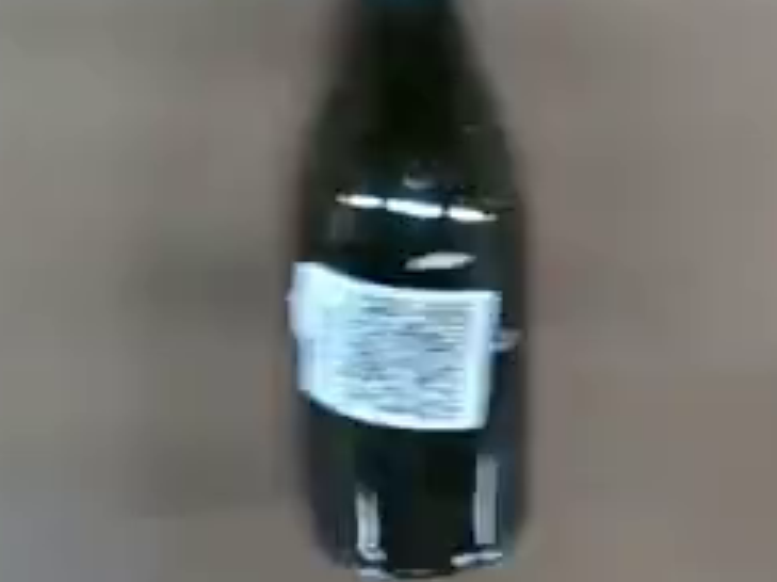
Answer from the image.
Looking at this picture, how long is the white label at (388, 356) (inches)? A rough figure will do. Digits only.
3
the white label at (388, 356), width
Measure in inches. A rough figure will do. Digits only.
2
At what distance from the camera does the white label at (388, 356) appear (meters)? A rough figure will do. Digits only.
0.41
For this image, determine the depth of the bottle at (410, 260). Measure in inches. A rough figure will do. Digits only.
16
